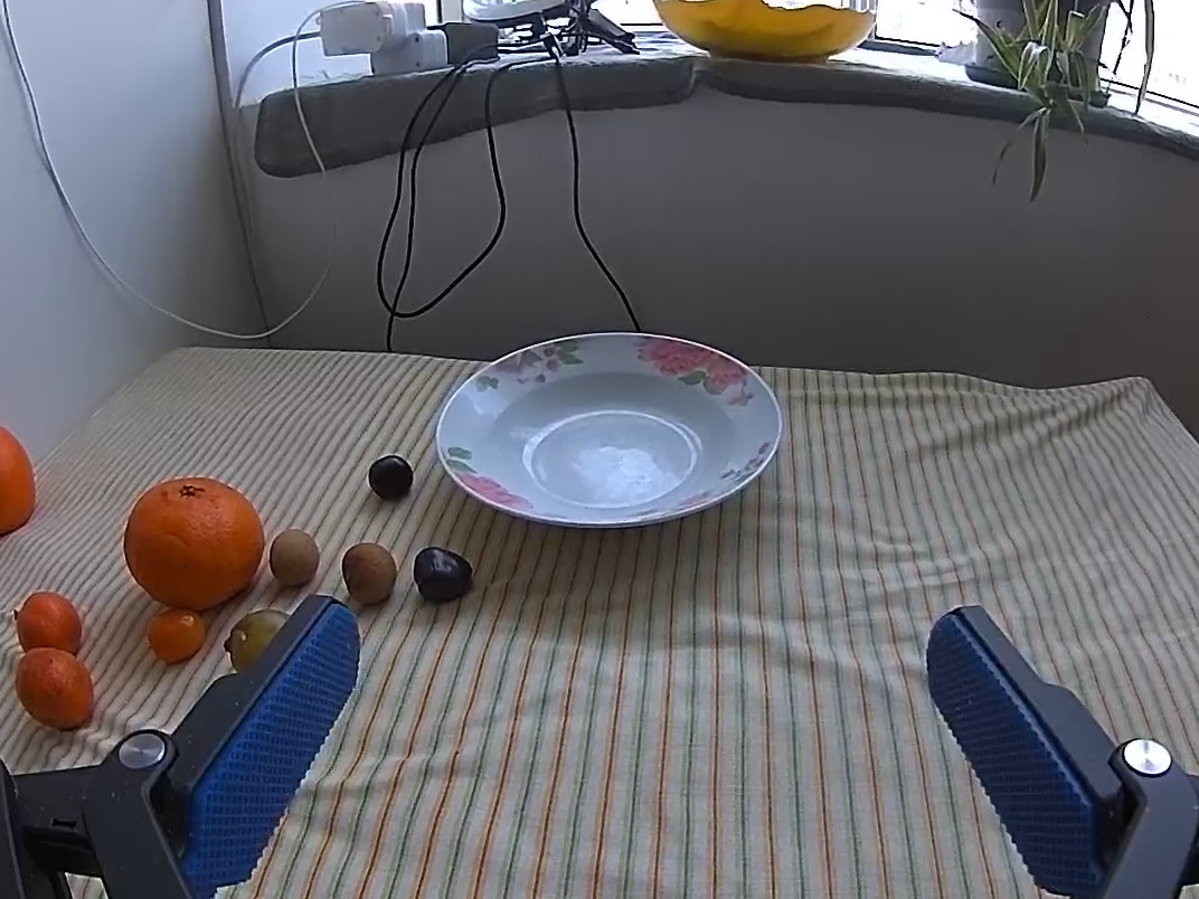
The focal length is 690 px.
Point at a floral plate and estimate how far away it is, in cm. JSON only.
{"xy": [617, 428], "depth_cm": 39.4}
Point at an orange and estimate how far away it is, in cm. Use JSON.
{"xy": [195, 540], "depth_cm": 25.5}
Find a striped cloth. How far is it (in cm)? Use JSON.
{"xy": [642, 852], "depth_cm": 19.0}
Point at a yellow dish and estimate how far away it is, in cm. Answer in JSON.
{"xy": [735, 25], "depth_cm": 46.9}
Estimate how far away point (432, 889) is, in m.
0.175
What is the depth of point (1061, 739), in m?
0.065
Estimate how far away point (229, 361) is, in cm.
48.9
